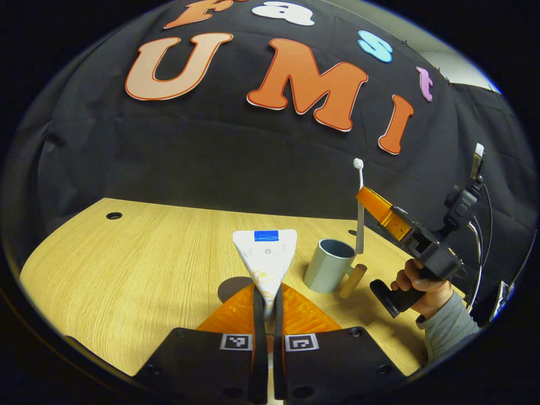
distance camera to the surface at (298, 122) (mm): 507
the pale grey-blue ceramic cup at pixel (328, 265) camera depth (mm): 302
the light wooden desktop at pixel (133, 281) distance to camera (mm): 227
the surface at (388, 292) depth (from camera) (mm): 192
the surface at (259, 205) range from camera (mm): 645
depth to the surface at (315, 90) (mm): 449
